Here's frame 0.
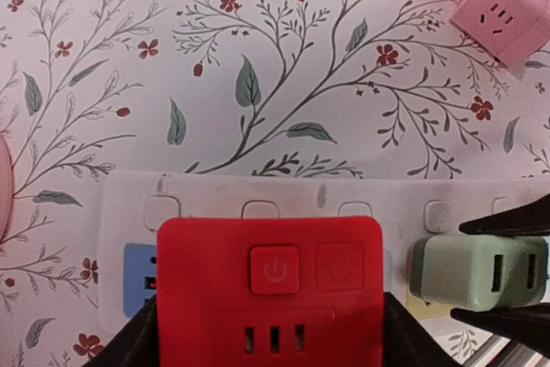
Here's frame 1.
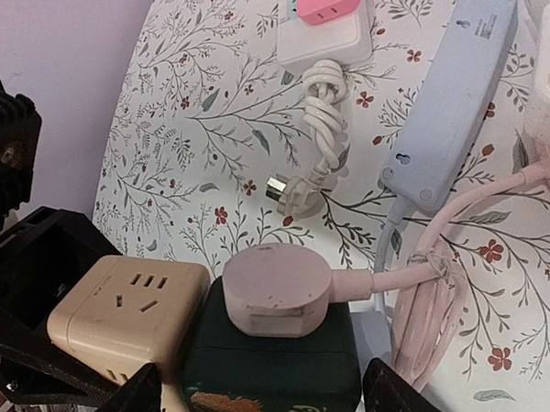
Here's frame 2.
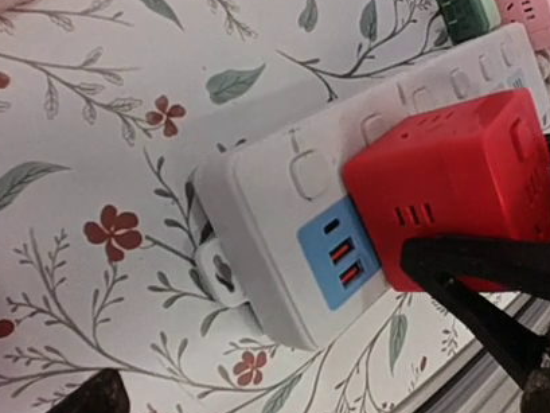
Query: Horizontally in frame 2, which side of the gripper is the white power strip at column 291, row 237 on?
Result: left
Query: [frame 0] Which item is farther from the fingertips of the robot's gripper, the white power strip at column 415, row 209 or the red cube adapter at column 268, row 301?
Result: white power strip
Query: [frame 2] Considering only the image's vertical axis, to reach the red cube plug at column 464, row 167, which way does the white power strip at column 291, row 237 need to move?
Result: up
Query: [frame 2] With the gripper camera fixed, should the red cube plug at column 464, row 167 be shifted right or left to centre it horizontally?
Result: left
